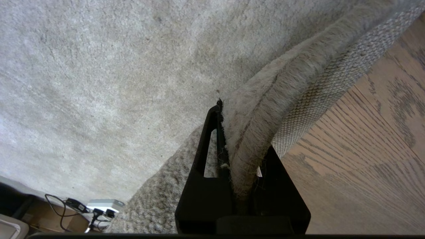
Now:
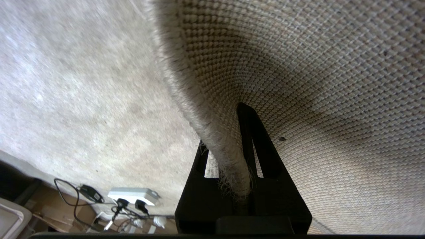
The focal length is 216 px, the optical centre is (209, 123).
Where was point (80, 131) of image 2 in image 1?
[49, 162]
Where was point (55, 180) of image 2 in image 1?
[46, 195]
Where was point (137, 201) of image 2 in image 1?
[107, 210]
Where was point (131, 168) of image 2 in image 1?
[95, 185]
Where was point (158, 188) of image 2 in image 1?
[121, 199]
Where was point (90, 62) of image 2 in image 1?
[39, 126]
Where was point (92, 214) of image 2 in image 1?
[85, 222]
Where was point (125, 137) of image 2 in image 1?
[80, 165]
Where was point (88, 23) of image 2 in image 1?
[31, 110]
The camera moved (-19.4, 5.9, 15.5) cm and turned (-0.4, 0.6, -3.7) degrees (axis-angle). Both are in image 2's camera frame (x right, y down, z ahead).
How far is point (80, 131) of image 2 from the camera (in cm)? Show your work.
In image 1: (49, 162)
Lens distortion: small
Without the rotation = (49, 162) rotated by (0.4, -0.6, 3.7) degrees = (43, 150)
Parallax in x = 43 - 80 = -37 px
Pixels from centre = 43 - 209 = -166 px
Depth = (focal length * move right - pixels from centre * move ahead) / parallax = (216 * (-19.4) - (-166) * 15.5) / (-37) = (-4190.4 - (-2573)) / (-37) = -1617.4 / (-37) = 43.7 cm
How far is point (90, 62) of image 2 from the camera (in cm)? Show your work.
In image 1: (39, 126)
Lens distortion: small
Without the rotation = (39, 126) rotated by (0.4, -0.6, 3.7) degrees = (36, 113)
Parallax in x = 36 - 90 = -54 px
Pixels from centre = 36 - 209 = -173 px
Depth = (focal length * move right - pixels from centre * move ahead) / parallax = (216 * (-19.4) - (-173) * 15.5) / (-54) = (-4190.4 - (-2681.5)) / (-54) = -1508.9 / (-54) = 27.9 cm
